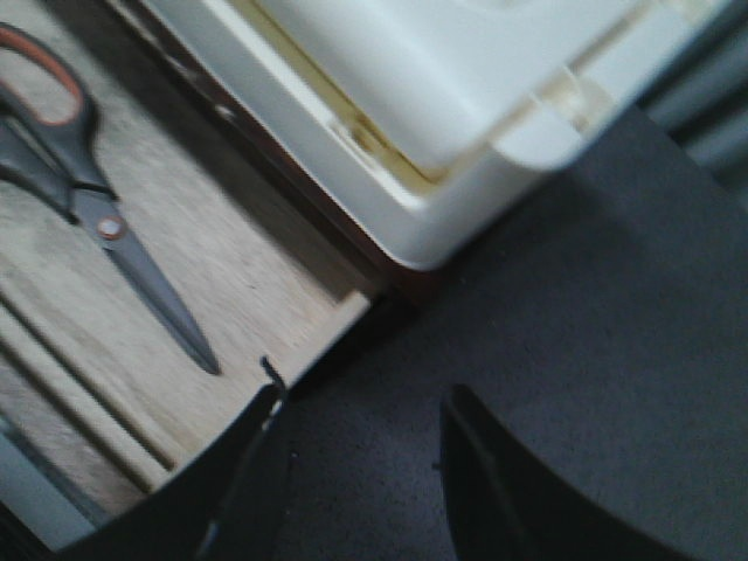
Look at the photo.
To center on the scissors at (104, 227), the arm must translate left.
Compared with the fingertips, the drawer at (316, 340) sits off to the side by 2.4 cm left.
The drawer at (316, 340) lies ahead of the gripper tips, along the gripper axis, by 10.4 cm.
The forward distance from the fingertips along the gripper's axis to the scissors at (104, 227) is 14.9 cm.
